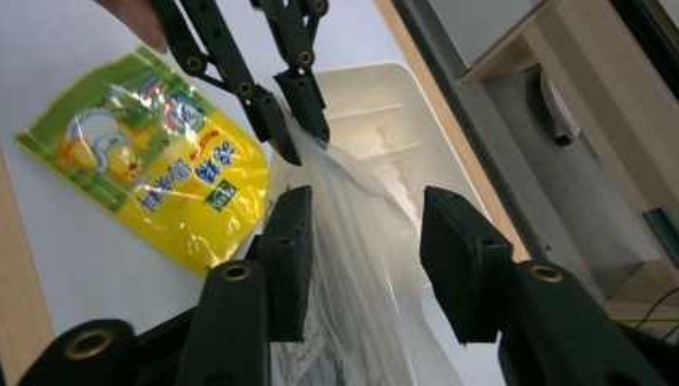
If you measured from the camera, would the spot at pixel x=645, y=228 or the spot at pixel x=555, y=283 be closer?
The spot at pixel x=555, y=283
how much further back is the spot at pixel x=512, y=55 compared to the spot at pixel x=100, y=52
119.8 cm
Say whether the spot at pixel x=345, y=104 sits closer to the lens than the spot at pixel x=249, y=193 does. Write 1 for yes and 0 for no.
0
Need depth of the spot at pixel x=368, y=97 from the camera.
43.3 cm
